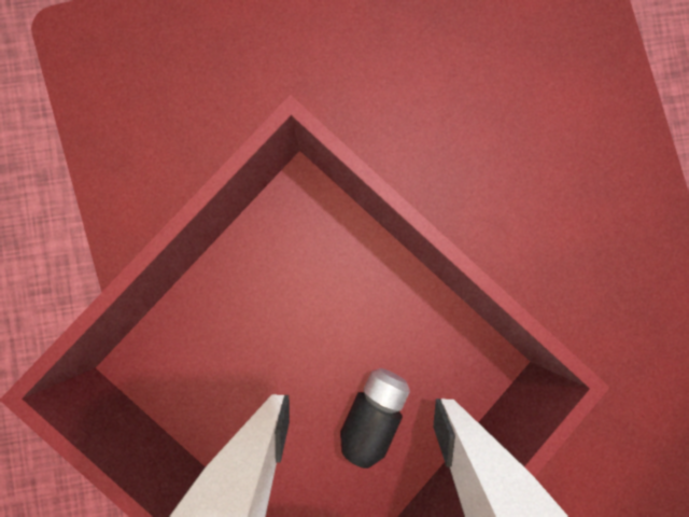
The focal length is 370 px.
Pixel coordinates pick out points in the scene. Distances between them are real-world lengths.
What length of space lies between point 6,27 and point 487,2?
23.3 centimetres

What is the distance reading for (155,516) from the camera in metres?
0.130

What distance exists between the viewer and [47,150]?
17.6cm

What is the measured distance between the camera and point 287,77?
0.181m

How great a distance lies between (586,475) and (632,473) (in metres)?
0.023

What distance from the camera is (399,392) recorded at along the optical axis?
155mm

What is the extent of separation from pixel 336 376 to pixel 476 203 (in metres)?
0.107

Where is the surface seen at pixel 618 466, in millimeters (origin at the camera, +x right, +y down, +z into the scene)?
(133, 101, 181)

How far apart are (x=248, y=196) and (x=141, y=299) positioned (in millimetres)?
61

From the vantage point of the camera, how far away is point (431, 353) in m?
0.176

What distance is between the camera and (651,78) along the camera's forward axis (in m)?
0.189

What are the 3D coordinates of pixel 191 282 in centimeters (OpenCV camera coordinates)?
(-7.1, 1.1, 17.2)

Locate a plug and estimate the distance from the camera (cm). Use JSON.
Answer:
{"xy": [374, 418], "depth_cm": 15.2}

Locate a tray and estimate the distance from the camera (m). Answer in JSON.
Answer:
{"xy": [305, 324], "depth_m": 0.174}

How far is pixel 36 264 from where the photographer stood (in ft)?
0.571

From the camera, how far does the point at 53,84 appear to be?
0.176 metres
